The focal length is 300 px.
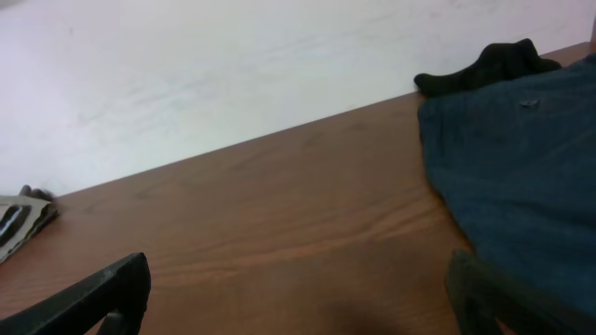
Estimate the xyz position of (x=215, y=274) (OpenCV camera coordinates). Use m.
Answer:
(-0.089, 0.122, 0.337)

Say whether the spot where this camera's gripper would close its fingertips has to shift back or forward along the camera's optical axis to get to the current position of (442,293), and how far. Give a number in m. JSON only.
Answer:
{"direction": "forward", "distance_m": 0.151}

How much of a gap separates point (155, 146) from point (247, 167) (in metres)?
0.23

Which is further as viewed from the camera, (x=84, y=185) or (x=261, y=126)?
(x=84, y=185)

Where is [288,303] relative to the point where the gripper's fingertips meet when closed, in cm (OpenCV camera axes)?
(-0.6, 9.3, 18.5)

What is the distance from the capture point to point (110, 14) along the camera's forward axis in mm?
494

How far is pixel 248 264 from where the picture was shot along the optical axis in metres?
0.34

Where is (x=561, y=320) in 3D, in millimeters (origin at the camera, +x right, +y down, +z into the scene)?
(52, 31, 59)

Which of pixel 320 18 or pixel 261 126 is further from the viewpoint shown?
pixel 261 126

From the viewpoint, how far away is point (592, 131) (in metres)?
0.25

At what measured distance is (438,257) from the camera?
0.903 ft

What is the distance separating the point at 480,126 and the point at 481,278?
1.084ft

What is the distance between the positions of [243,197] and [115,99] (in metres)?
0.34

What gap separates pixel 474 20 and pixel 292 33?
30.9 centimetres

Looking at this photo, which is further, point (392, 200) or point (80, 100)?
point (80, 100)

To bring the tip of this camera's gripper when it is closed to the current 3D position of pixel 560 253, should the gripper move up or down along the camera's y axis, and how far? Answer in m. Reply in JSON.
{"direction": "down", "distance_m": 0.023}

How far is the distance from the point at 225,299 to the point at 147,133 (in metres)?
0.42

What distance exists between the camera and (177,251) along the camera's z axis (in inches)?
15.36

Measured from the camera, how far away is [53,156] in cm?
62.6

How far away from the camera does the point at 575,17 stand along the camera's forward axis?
507mm

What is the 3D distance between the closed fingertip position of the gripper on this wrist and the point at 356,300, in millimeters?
195

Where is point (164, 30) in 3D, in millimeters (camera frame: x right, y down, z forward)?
(-221, -230, 507)

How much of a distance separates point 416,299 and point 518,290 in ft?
0.67

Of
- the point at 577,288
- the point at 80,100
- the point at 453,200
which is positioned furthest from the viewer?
the point at 80,100

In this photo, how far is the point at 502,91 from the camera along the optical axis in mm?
370

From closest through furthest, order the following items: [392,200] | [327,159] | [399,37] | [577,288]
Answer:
[577,288] → [392,200] → [327,159] → [399,37]

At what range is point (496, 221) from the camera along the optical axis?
24.0 centimetres
